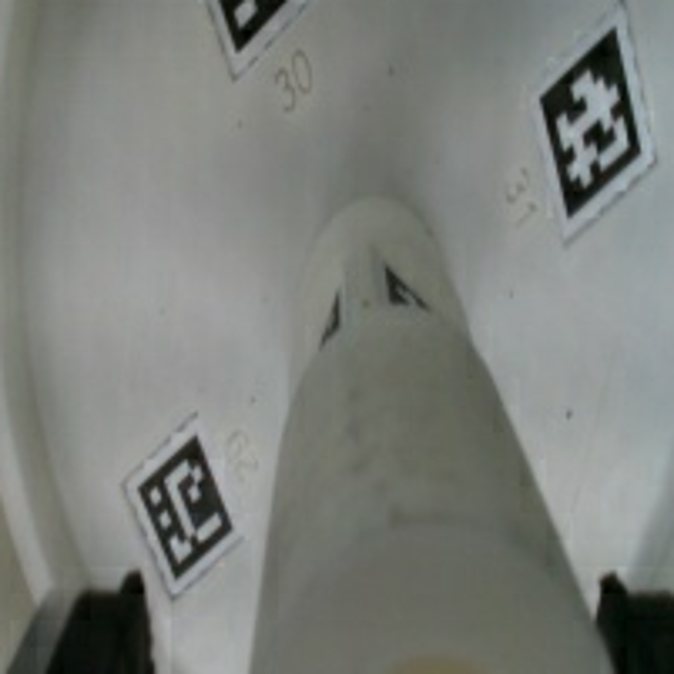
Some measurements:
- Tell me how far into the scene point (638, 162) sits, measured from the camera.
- 13.3 centimeters
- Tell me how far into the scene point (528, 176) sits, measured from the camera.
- 13.4 centimeters
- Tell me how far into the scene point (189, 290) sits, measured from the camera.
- 14.0 centimeters
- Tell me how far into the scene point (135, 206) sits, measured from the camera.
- 13.7 centimeters
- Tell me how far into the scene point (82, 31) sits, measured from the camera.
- 12.9 centimeters
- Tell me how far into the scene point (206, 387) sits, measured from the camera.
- 14.5 centimeters
